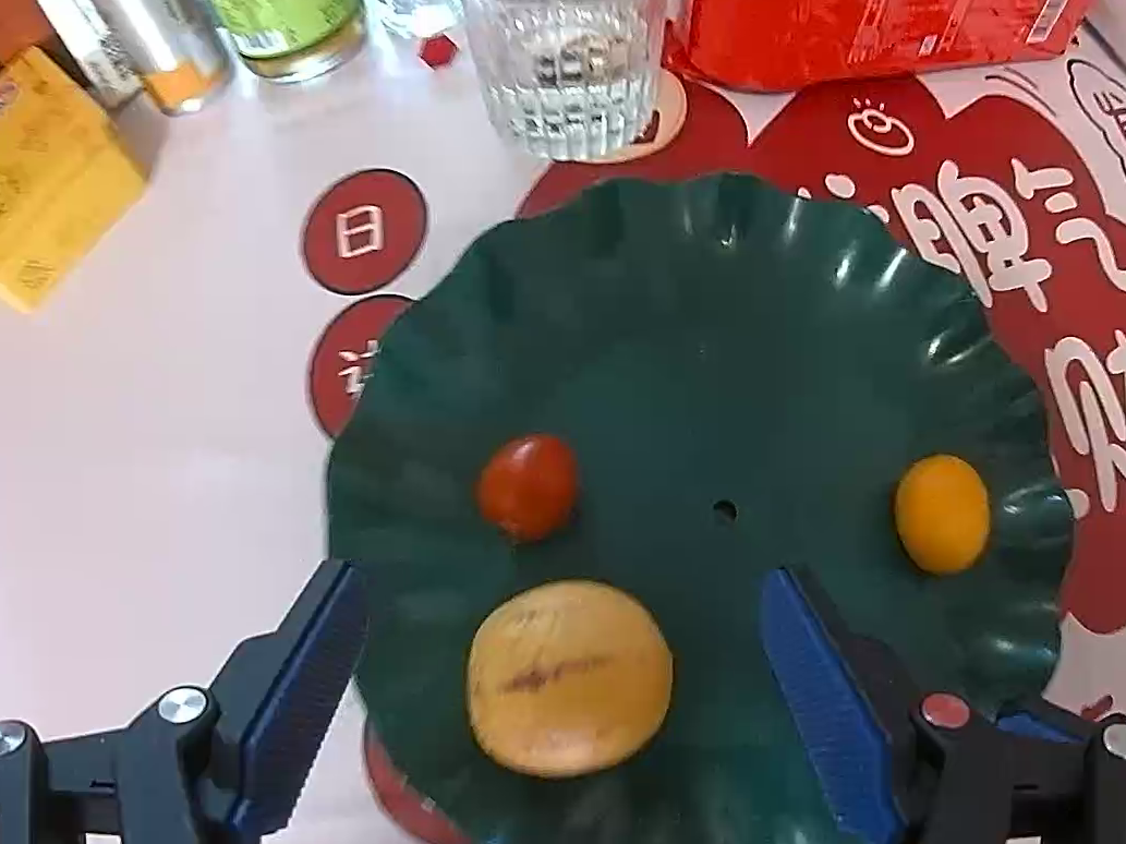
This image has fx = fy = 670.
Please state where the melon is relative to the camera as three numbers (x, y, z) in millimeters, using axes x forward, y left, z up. (144, -3, -63)
